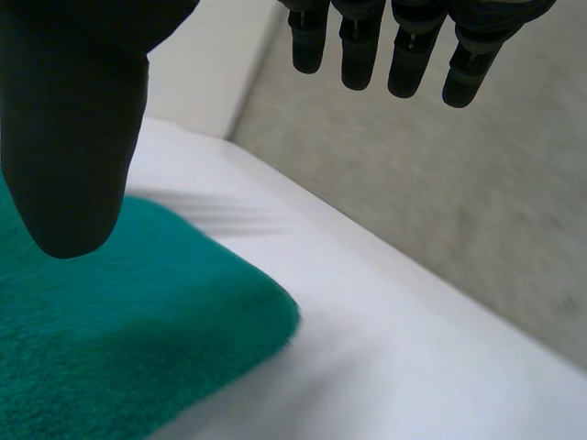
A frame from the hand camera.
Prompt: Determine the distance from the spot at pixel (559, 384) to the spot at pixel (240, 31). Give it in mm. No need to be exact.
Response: About 846 mm

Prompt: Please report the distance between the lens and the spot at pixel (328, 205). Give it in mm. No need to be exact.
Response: About 757 mm

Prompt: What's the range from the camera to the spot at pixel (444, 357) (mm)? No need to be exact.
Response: About 354 mm

